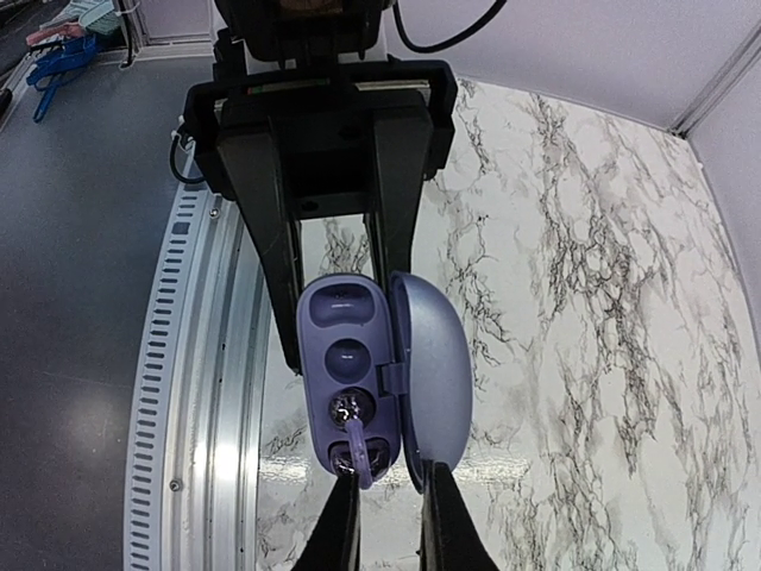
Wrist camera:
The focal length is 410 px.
Left or right: where is the lid seen at [432, 344] relative to the jaws?
=> Right
Please tell me how far I should go up or down in the gripper's frame to center on the lid seen at [432, 344]. Roughly is fine. Don't use digits.
=> Up three centimetres
Would the lid seen at [432, 344] remain out ahead of the end effector after it moves 4.5 centimetres forward?
=> No
